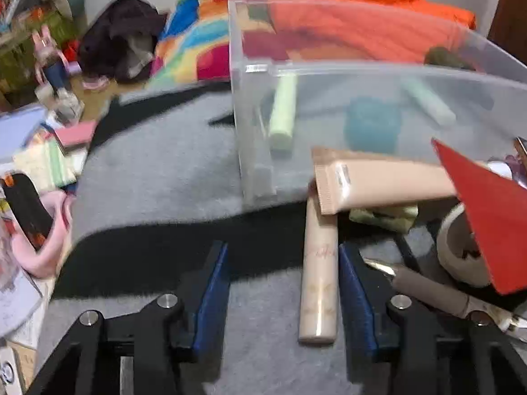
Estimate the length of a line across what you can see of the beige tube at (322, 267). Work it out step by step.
Physical span ≈ 1.5 cm
Endpoints: (302, 266), (338, 268)
Span in the image = √((338 - 302)² + (268 - 266)²) = 36 px
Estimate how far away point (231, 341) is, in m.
0.098
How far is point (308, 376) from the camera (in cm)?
8.8
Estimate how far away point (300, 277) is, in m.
0.119
